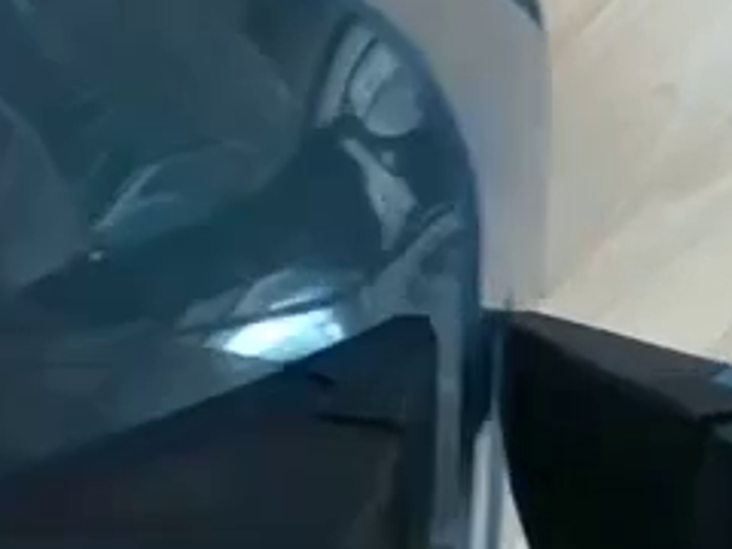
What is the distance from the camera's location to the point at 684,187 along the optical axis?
27.8cm

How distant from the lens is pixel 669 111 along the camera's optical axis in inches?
10.58

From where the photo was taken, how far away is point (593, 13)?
0.847 ft

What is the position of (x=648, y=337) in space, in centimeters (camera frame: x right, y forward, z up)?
(8.4, 29.8, -1.8)

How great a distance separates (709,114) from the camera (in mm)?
269

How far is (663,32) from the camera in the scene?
260mm

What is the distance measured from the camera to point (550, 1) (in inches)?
10.12

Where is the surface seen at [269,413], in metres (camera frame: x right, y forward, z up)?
(-0.007, 0.077, -0.010)

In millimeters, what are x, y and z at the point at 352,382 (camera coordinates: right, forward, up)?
(-1, 85, -9)

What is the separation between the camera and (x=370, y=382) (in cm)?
8.5

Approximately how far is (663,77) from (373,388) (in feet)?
0.680

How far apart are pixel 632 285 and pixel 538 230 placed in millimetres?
34

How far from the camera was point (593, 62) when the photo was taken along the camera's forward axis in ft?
0.865

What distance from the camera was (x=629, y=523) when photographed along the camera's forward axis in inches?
2.58
